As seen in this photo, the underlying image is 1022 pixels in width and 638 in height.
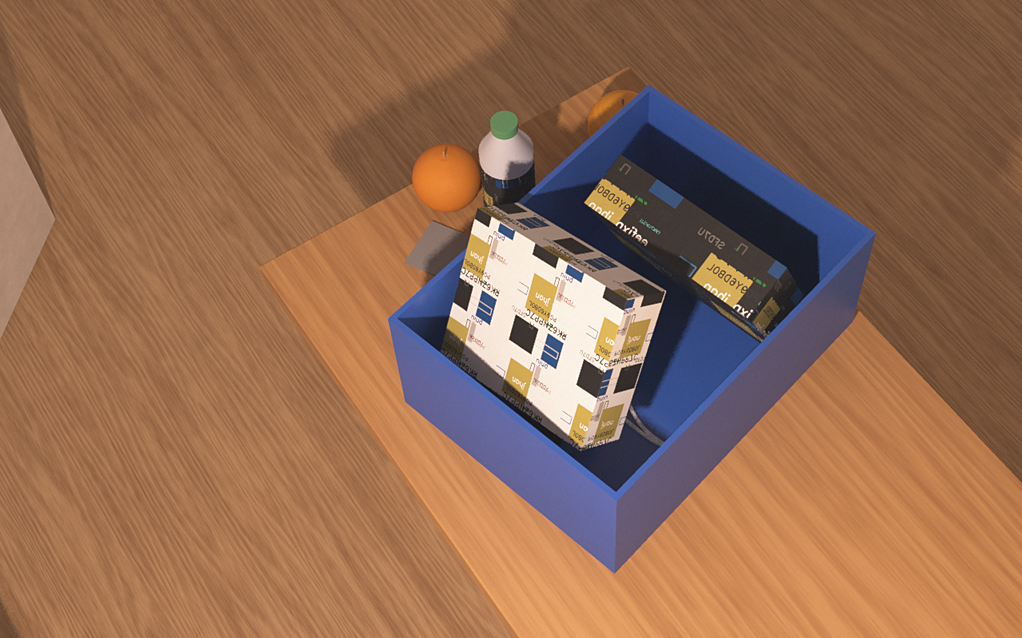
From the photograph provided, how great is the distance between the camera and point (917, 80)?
2780 mm

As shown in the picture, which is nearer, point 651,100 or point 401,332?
point 401,332

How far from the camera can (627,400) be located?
59.74 inches

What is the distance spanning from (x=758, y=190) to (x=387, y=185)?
114.6 centimetres

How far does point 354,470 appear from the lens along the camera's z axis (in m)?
2.416

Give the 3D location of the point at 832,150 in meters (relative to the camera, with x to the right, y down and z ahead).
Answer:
(0.556, -0.292, 2.705)

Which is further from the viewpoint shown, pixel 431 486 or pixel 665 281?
pixel 665 281

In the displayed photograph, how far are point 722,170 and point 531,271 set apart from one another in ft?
0.992

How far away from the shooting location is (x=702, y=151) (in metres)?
1.698

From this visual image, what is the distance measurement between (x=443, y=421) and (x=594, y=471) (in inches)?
6.57

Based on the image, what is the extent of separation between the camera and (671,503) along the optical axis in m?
1.589

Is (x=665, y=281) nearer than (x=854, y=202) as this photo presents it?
Yes

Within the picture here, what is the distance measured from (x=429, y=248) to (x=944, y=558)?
660mm

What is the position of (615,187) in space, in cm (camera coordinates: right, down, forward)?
(10.7, -13.6, 161.2)

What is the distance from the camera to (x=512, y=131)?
5.541 feet

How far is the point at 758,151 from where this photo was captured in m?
2.711

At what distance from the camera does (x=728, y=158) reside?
1.671 meters
